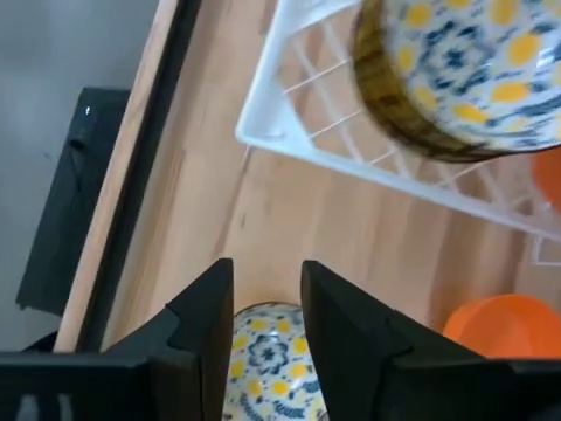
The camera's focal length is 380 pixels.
The white rack at pixel 292,83 doesn't move. Which direction in the frame, up or down, does the plain orange bowl at pixel 506,326 have to travel to reach it? Up
Horizontally, is the cream floral mini bowl at pixel 500,62 on the left of the gripper? Nope
which direction does the plain orange bowl at pixel 506,326 have to move sideways to be centered in the pic? Left
Which way across the photo must the plain orange bowl at pixel 506,326 be dragged so that it reaches the white rack at pixel 292,83? Answer right or left. Left
In the image, which vertical direction moves the gripper toward the cream floral mini bowl at pixel 500,62? Up
From the camera's point of view, does the white rack at pixel 292,83 need to move closer or farther to get to the cream floral mini bowl at pixel 500,62? Closer
Toward the plain orange bowl at pixel 506,326: does the cream floral mini bowl at pixel 500,62 go closer to the camera or farther from the camera? Farther
